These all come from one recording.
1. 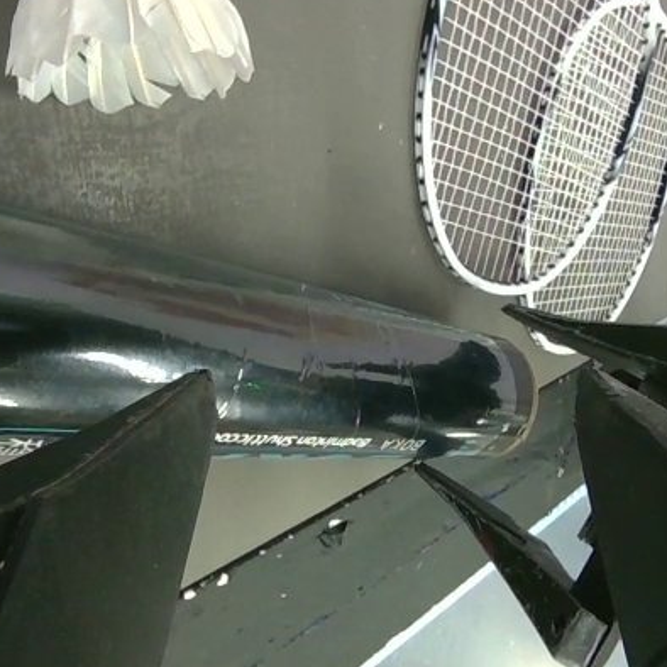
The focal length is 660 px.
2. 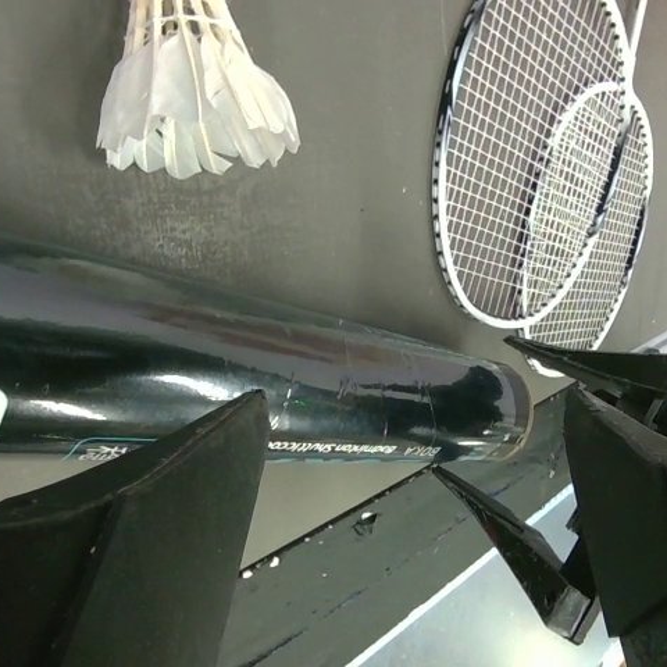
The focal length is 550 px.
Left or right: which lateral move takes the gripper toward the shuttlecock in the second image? left
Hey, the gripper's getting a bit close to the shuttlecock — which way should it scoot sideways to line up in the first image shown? left
